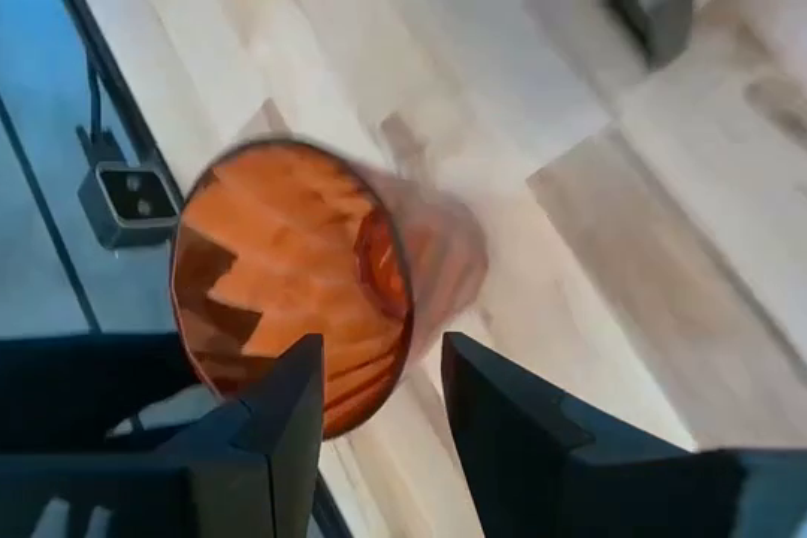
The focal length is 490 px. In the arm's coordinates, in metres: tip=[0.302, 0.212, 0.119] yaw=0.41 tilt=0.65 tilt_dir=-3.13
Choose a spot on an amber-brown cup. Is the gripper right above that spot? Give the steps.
Amber-brown cup: pixel (328, 248)
Spot straight below the gripper: (420, 337)
Error right in the image: about -0.083 m
Error up in the image: about 0.014 m
Image right, in the arm's axes = (cos(yaw), sin(yaw)) = (cos(0.41), sin(0.41)) = (0.917, 0.399)
Image up, in the arm's axes = (-sin(yaw), cos(yaw)) = (-0.399, 0.917)
Move = error right * image right + error up * image up = -0.083 * (0.917, 0.399) + 0.014 * (-0.399, 0.917) = (-0.082, -0.020) m
New position = tip + move = (0.302, 0.212) + (-0.082, -0.020) = (0.220, 0.192) m
Distance to move = sqrt((-0.082)^2 + (-0.020)^2) = 0.084 m
Lined up (within 0.02 m)? 0.084 >= 0.02, so no
